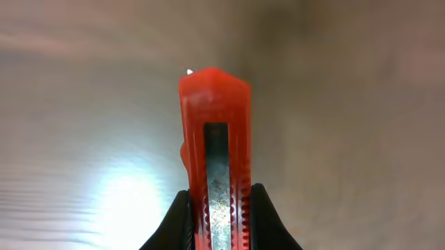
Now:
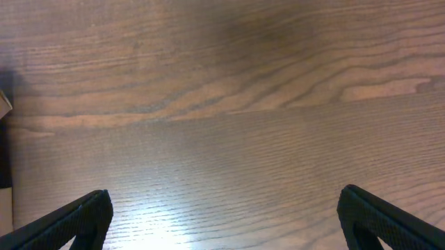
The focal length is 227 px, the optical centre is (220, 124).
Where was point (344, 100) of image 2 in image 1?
[391, 79]
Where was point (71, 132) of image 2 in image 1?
[12, 59]
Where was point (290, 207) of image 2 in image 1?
[293, 204]
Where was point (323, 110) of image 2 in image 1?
[361, 88]
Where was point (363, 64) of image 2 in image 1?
[430, 35]
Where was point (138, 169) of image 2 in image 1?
[103, 124]
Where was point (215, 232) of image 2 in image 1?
hidden
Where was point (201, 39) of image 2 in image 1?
out of view
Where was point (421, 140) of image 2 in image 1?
out of view
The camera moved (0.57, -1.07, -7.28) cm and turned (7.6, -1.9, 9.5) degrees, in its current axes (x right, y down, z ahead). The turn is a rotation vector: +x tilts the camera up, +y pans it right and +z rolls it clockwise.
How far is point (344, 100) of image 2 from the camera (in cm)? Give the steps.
In image 1: (391, 79)
Lens distortion: small
Corrected for the turn = (391, 79) rotated by (-7.6, 1.9, -9.5) degrees = (391, 81)
Disparity in x = 391 − 344 = 47 px
Pixels from centre = 391 − 220 = 171 px
Depth = (focal length × move right − pixels from centre × move ahead) ÷ disparity = (227 × 0.57 − 171 × (-7.28)) ÷ 47 = (129.39 − (-1244.88)) ÷ 47 = 1374.27 ÷ 47 = 29.2 cm
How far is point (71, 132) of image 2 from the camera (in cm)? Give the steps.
In image 1: (12, 59)
Lens distortion: small
Corrected for the turn = (12, 59) rotated by (-7.6, 1.9, -9.5) degrees = (24, 124)
Disparity in x = 24 − 71 = -47 px
Pixels from centre = 24 − 220 = -196 px
Depth = (focal length × move right − pixels from centre × move ahead) ÷ disparity = (227 × 0.57 − (-196) × (-7.28)) ÷ (-47) = (129.39 − 1426.88) ÷ (-47) = -1297.49 ÷ (-47) = 27.6 cm
